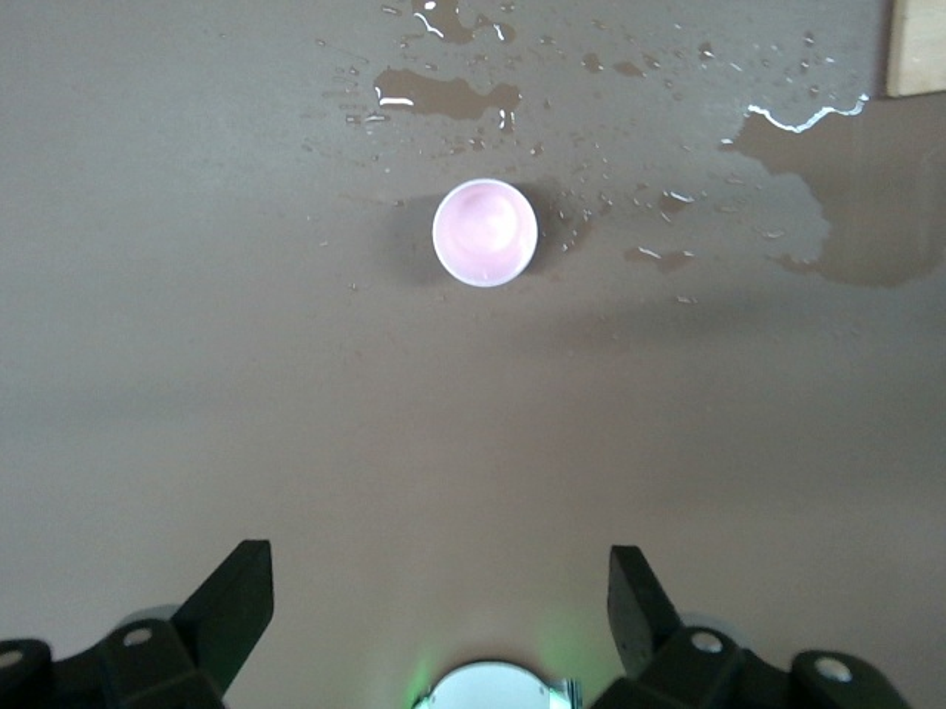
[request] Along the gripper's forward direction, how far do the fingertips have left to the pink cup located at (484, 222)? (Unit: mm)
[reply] 300 mm from the fingertips.
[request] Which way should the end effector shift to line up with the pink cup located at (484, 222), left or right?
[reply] Right!
